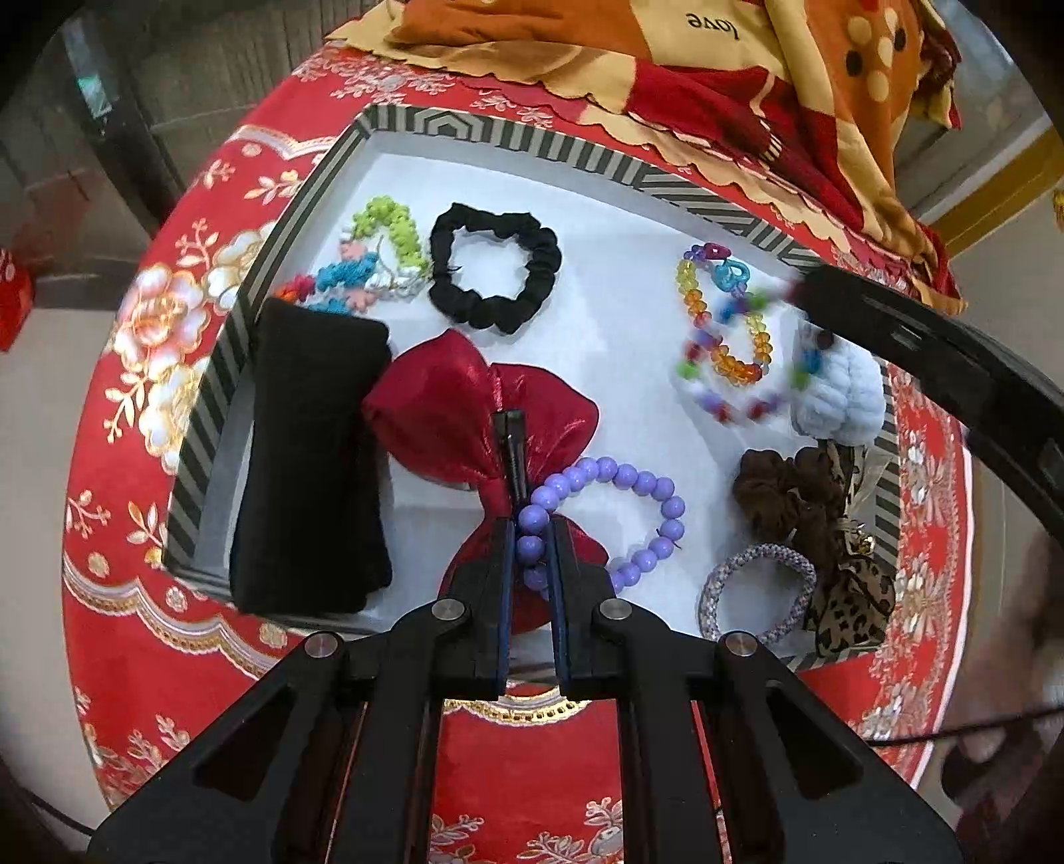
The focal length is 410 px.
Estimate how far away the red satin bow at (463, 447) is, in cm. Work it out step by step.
Real span: about 5.5 cm
Edge pixels: (384, 374), (506, 488)
Span in the image = sqrt((506 - 384)^2 + (488 - 374)^2) = 167 px
Depth = focal length * real span / span in the image = 410 * 5.5 / 167 = 13.5 cm
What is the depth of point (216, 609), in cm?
11.9
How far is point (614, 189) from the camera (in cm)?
18.8
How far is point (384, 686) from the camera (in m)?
0.06
